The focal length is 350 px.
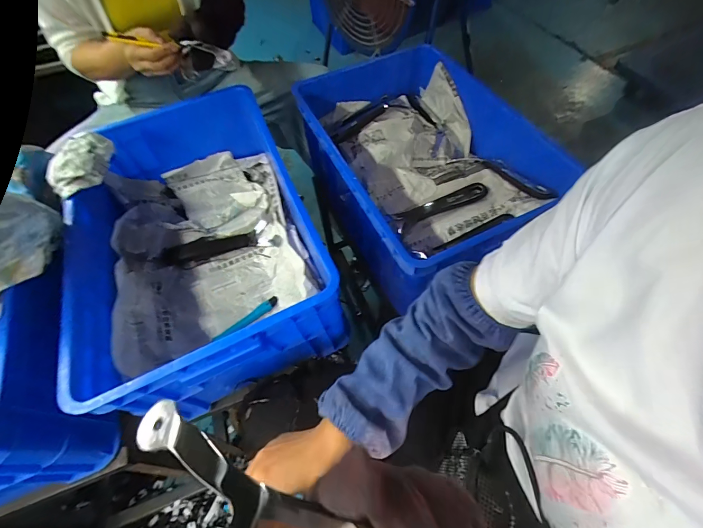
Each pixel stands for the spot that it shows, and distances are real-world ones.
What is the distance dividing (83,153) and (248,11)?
6.553ft

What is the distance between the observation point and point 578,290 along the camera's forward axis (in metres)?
0.24

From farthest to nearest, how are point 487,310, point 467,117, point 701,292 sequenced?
point 467,117, point 487,310, point 701,292

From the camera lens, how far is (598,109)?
1.55 metres

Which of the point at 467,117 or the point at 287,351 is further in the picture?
the point at 467,117

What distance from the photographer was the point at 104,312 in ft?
1.66

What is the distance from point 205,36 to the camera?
2.347ft

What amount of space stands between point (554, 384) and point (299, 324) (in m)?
0.30

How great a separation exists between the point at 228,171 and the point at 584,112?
62.51 inches

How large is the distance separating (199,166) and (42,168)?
273 millimetres

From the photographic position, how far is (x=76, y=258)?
0.51m

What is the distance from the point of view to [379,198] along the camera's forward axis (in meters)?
0.67

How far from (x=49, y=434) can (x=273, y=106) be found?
799mm

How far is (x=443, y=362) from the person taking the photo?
370mm

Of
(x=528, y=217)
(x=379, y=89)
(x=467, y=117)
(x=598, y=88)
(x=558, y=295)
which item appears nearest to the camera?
(x=558, y=295)

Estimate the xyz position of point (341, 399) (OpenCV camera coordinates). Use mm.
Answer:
(-10, 141, 359)

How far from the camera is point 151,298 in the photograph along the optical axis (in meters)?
0.61

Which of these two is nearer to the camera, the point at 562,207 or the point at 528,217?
the point at 562,207

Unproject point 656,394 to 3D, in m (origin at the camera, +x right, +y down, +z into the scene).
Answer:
(0.173, 0.074, 0.196)

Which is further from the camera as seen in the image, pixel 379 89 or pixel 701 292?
pixel 379 89

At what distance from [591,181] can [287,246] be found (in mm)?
473

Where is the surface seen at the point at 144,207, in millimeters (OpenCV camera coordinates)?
(-429, -118, 715)

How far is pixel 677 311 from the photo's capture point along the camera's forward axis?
18.9 cm
